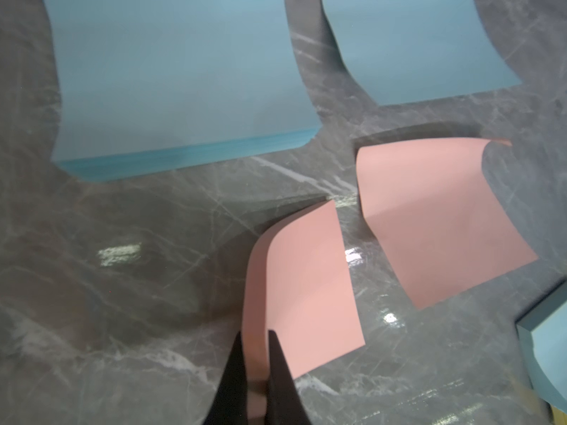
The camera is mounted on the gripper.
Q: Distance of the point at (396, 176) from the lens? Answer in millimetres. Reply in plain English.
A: The point at (396, 176) lies at roughly 126 mm from the camera.
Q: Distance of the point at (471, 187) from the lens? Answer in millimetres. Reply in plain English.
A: The point at (471, 187) lies at roughly 142 mm from the camera.
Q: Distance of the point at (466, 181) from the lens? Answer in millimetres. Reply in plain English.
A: The point at (466, 181) lies at roughly 141 mm from the camera.
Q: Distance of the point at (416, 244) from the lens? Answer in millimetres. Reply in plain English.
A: The point at (416, 244) lies at roughly 127 mm from the camera.
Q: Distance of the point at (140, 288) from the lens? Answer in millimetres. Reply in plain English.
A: The point at (140, 288) lies at roughly 95 mm from the camera.
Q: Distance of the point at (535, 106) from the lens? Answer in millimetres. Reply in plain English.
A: The point at (535, 106) lies at roughly 147 mm from the camera.
